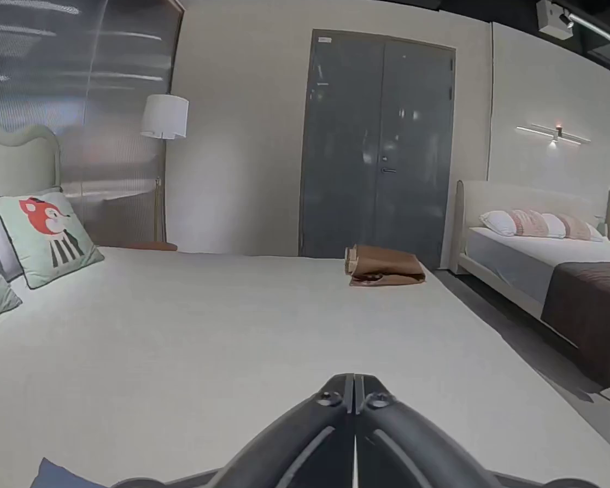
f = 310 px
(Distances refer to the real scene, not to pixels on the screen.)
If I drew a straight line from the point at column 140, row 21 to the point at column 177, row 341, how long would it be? 269 cm.
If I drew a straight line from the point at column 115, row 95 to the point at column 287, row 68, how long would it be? 156 cm.
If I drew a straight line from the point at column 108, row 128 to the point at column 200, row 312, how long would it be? 194 cm.
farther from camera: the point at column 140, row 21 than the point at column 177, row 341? Yes.
